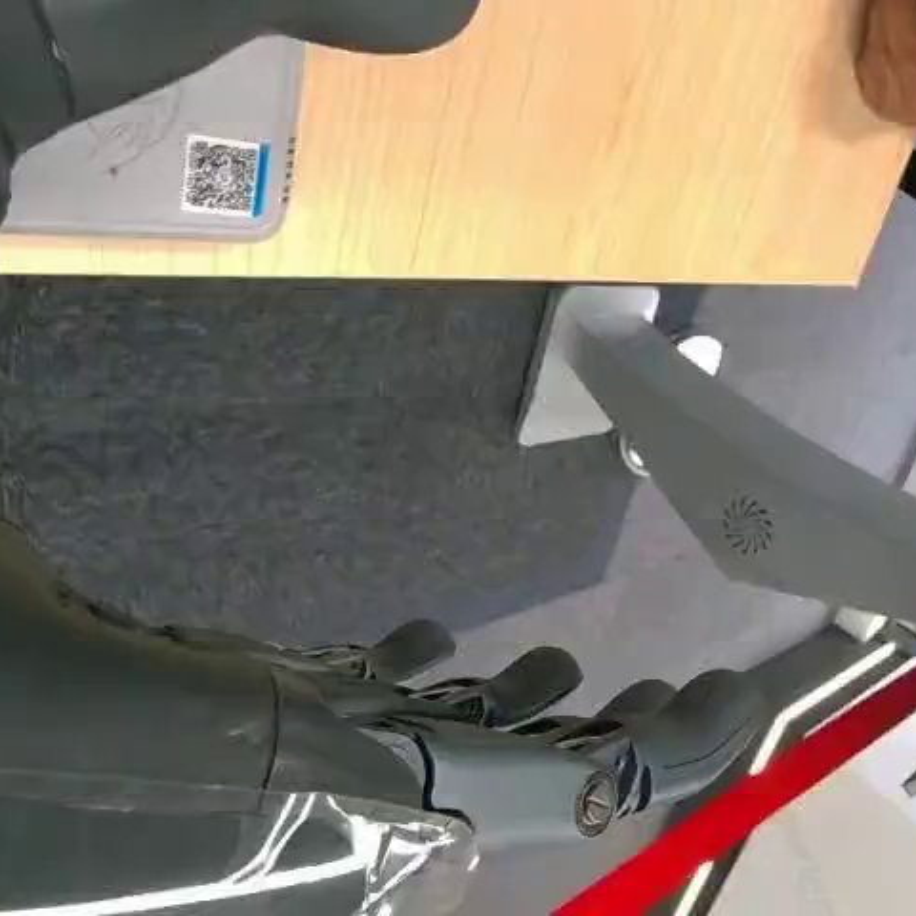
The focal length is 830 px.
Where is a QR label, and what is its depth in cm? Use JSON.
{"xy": [224, 176], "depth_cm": 24.4}
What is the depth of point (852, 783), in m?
2.90
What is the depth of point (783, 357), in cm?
216.5
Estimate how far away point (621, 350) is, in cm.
151.5
